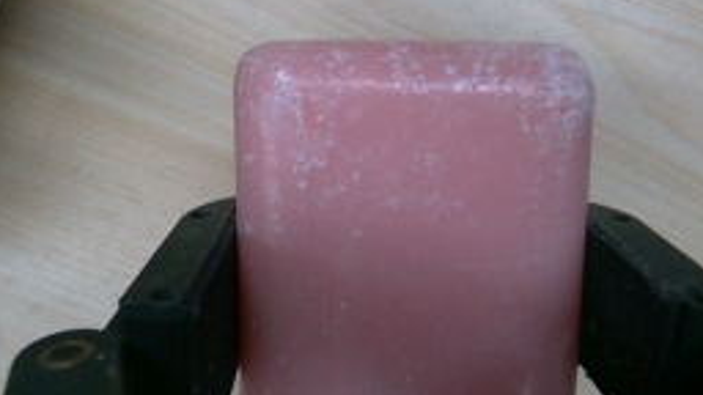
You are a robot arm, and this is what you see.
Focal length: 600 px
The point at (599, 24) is 0 cm above the tabletop.
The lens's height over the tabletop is 16 cm.
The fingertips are 5 cm off the tabletop.
